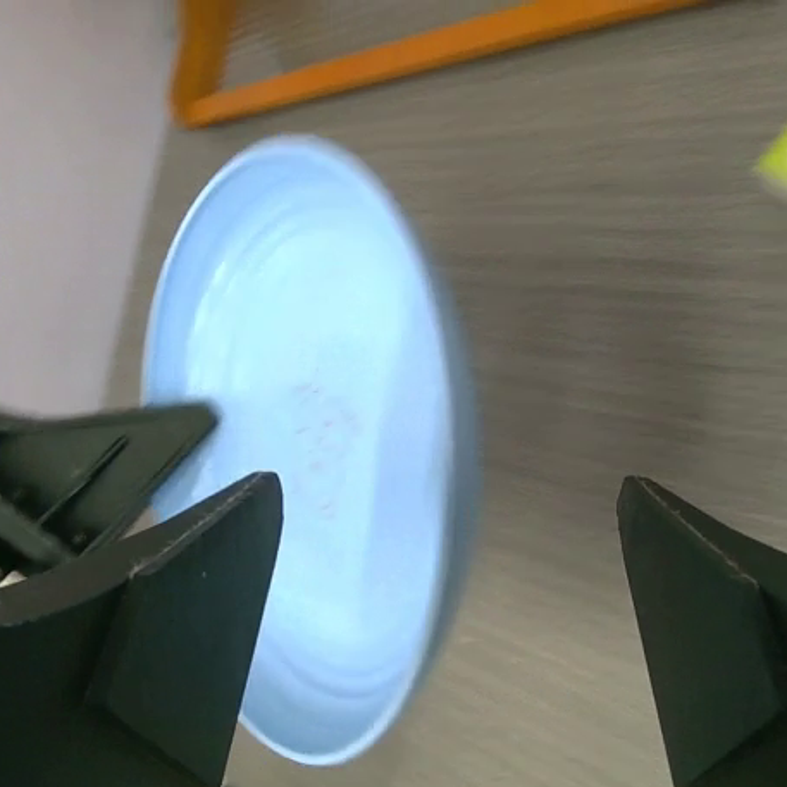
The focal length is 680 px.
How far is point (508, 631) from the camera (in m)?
0.354
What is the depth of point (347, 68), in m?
0.461
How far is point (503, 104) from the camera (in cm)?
40.2
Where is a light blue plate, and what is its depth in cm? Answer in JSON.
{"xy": [302, 314], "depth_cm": 24.4}
